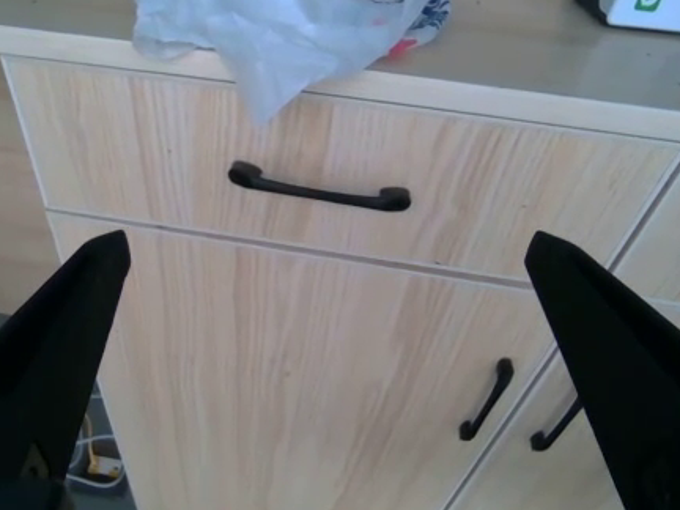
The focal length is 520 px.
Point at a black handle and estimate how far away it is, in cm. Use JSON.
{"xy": [391, 202], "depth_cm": 35.4}
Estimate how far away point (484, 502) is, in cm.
64.2
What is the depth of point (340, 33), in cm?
28.5
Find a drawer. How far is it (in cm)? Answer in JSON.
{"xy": [139, 139], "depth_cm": 36.4}
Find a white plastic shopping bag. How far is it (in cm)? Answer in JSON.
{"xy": [299, 29], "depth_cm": 27.4}
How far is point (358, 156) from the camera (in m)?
0.348
